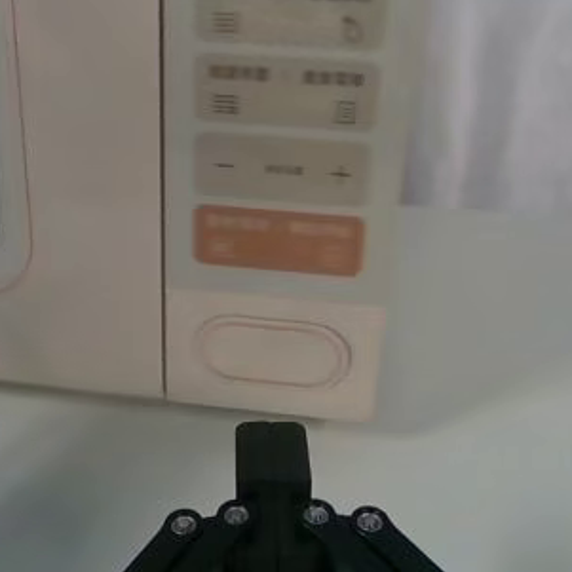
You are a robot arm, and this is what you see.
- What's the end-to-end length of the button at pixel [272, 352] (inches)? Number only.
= 2.2
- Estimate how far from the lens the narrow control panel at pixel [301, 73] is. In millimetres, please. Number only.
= 236
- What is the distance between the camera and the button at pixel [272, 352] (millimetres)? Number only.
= 278
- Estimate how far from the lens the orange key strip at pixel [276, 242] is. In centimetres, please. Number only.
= 26.0
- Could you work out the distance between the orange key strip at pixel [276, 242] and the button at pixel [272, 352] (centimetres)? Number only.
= 4.6
